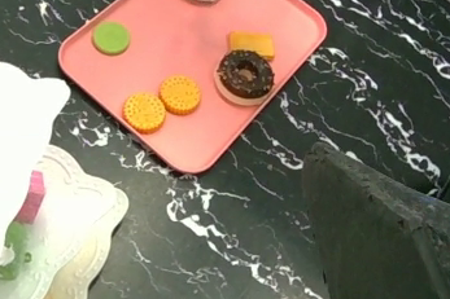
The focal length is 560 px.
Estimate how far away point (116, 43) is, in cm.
66.6
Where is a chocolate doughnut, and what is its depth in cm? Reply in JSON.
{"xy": [243, 77], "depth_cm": 65.3}
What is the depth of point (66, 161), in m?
0.432
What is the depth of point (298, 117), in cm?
66.7
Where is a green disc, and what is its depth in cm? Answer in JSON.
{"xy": [109, 34], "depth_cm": 67.2}
